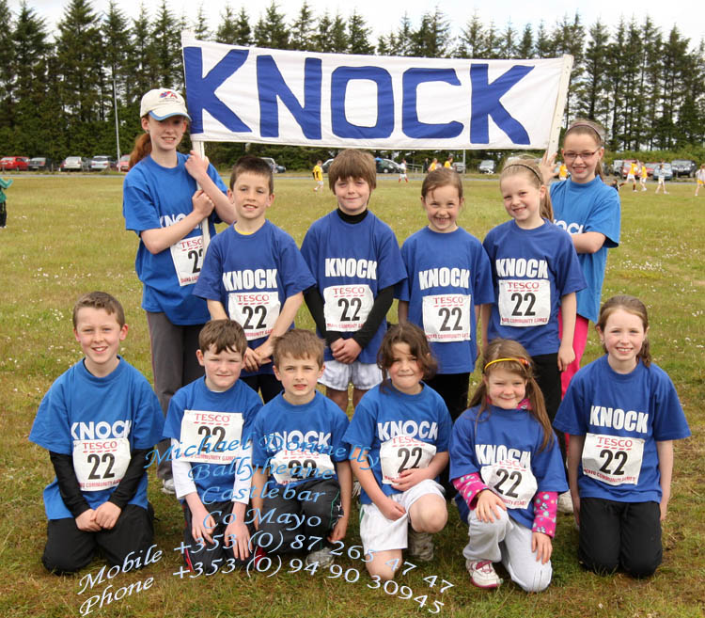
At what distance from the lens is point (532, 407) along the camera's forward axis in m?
3.50

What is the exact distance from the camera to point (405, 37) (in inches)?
2662

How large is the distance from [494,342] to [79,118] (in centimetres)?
6598

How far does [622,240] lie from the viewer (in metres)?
16.4

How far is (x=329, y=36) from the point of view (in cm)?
6450

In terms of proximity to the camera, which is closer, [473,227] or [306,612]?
[306,612]

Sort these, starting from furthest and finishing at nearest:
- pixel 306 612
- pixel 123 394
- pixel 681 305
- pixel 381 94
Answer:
pixel 681 305 → pixel 381 94 → pixel 123 394 → pixel 306 612

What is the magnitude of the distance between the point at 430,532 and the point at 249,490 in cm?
97

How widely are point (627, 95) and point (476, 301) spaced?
71339mm

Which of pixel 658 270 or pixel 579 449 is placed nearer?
pixel 579 449

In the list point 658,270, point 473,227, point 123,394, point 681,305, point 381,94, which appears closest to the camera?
point 123,394

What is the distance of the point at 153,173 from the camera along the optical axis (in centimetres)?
407

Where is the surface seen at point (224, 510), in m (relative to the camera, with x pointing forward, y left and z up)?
(3.54, 0.68, -1.07)

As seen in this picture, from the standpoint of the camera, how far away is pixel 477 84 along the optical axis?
4598 millimetres

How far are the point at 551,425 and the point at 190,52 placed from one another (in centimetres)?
322

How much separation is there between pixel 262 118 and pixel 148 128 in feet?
2.63

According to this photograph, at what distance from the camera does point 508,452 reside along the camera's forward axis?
11.3 ft

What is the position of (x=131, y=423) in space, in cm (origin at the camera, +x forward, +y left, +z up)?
(365, 121, -63)

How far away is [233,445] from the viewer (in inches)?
143

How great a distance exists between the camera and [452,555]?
3627 millimetres

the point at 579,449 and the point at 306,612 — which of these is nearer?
the point at 306,612

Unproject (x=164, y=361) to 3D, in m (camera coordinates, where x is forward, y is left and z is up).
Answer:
(4.18, 1.18, -0.33)

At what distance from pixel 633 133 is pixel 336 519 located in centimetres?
7209
